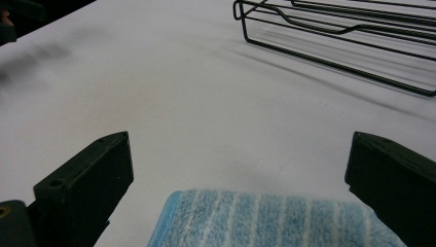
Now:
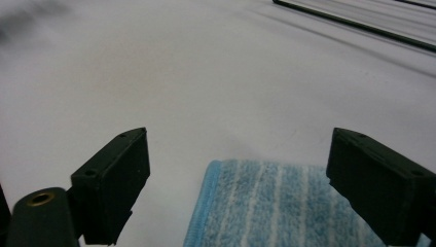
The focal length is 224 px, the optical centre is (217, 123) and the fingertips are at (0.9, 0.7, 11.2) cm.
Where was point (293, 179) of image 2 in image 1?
[245, 208]
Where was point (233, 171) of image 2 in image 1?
[190, 202]
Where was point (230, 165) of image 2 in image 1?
[189, 195]
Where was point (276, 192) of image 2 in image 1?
[228, 221]
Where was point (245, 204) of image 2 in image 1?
[200, 233]
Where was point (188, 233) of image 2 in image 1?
out of view
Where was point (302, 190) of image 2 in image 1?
[252, 218]
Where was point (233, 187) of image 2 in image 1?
[190, 217]
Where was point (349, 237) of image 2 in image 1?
out of view
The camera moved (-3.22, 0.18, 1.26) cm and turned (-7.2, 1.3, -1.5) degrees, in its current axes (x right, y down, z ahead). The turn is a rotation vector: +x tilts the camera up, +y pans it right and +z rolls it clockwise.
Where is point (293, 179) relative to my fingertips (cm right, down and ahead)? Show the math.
In image 1: (245, 208)
Lens distortion: small
Corrected for the turn = (245, 208) rotated by (7.2, -1.3, 1.5) degrees = (237, 178)
Disparity in x = 237 - 293 = -56 px
Pixels from centre = 237 - 217 = 20 px
Depth = (focal length · move right - pixels from centre · move ahead) / disparity = (224 · (-3.22) - 20 · 1.26) / (-56) = (-721.28 - 25.2) / (-56) = -746.48 / (-56) = 13.3 cm
Right of the camera = (x - centre x) · depth / focal length = (293 - 217) · 13.3 / 224 = 4.5 cm
Down from the camera = (y - centre y) · depth / focal length = (179 - 123) · 13.3 / 224 = 3.3 cm
From the fingertips = (right, down, depth) - fingertips = (4.5, 3.3, 13.3) - (0.9, 0.7, 11.2) = (3.6, 2.6, 2.1) cm
Is that point where the fingertips would close? no
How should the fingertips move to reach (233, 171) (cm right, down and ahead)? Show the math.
In image 1: (190, 202)
Lens distortion: small
Corrected for the turn = (190, 202) rotated by (7.2, -1.3, 1.5) degrees = (184, 171)
Disparity in x = 184 - 233 = -49 px
Pixels from centre = 184 - 217 = -33 px
Depth = (focal length · move right - pixels from centre · move ahead) / disparity = (224 · (-3.22) - (-33) · 1.26) / (-49) = (-721.28 - (-41.58)) / (-49) = -679.7 / (-49) = 13.9 cm
Right of the camera = (x - centre x) · depth / focal length = (233 - 217) · 13.9 / 224 = 1.0 cm
Down from the camera = (y - centre y) · depth / focal length = (171 - 123) · 13.9 / 224 = 3.0 cm
From the fingertips = (right, down, depth) - fingertips = (1.0, 3.0, 13.9) - (0.9, 0.7, 11.2) = (0.1, 2.3, 2.7) cm
Is that point where the fingertips would close? no
